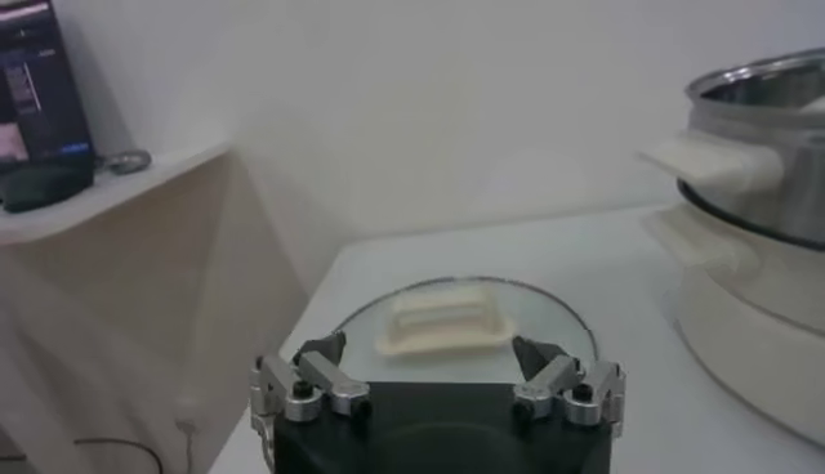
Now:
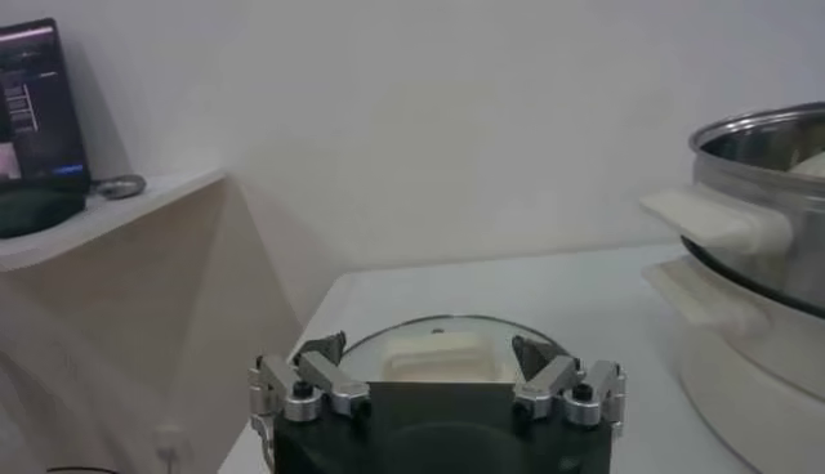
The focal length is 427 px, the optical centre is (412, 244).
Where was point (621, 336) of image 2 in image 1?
[622, 291]
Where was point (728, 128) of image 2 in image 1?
[726, 77]
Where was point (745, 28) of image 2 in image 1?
out of view
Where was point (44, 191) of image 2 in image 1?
[53, 166]
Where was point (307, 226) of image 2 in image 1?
[311, 197]
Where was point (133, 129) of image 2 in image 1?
[134, 106]
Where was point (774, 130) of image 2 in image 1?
[773, 78]
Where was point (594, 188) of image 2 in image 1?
[595, 150]
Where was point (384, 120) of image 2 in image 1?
[384, 87]
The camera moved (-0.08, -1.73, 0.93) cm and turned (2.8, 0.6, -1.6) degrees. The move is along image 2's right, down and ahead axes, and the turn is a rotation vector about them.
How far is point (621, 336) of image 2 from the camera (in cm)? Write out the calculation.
Match in image 1: (622, 291)
Lens distortion: small
Corrected for the turn = (622, 291) rotated by (-2.8, -0.6, 1.6) degrees = (616, 318)
Parallax in y = 318 - 336 = -18 px
Pixels from centre = 318 - 244 = 74 px
Depth = (focal length * move down - pixels from centre * move ahead) / parallax = (427 * (-1.73) - 74 * 0.93) / (-18) = (-738.71 - 68.82) / (-18) = -807.53 / (-18) = 44.9 cm
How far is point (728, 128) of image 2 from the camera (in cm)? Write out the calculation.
Match in image 1: (726, 77)
Lens distortion: small
Corrected for the turn = (726, 77) rotated by (-2.8, -0.6, 1.6) degrees = (718, 110)
Parallax in y = 110 - 128 = -18 px
Pixels from centre = 110 - 244 = -134 px
Depth = (focal length * move down - pixels from centre * move ahead) / parallax = (427 * (-1.73) - (-134) * 0.93) / (-18) = (-738.71 - (-124.62)) / (-18) = -614.09 / (-18) = 34.1 cm
